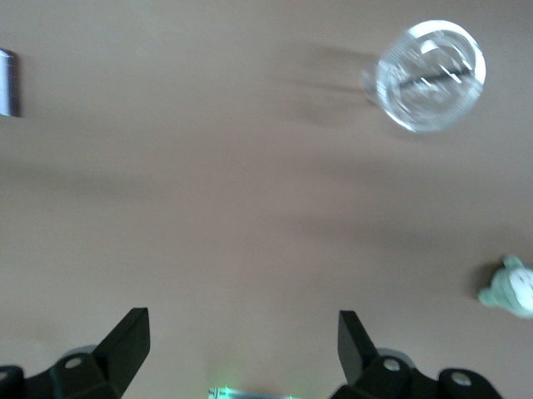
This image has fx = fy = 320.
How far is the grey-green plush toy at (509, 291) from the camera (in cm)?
52.3
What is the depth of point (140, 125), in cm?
46.3
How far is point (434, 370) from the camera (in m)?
0.63
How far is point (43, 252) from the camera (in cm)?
53.9
